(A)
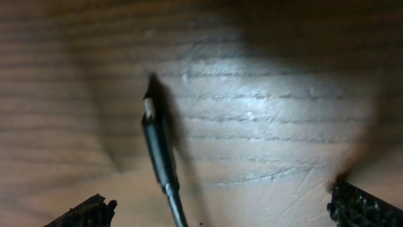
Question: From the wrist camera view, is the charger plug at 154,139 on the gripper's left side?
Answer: yes

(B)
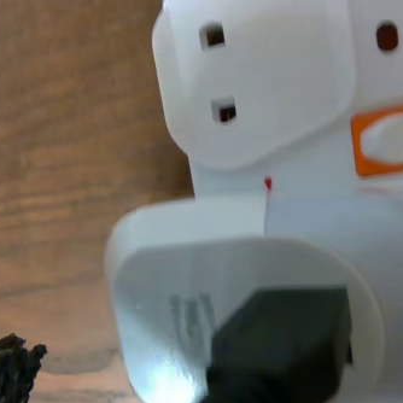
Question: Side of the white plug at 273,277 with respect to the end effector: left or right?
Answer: right

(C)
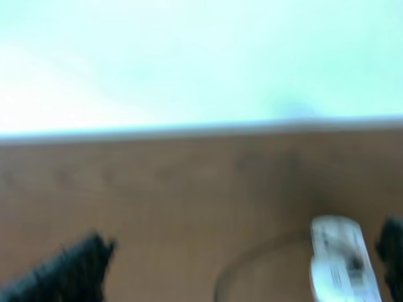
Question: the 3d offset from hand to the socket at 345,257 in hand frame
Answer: right by 14 cm, then down by 19 cm, then forward by 18 cm

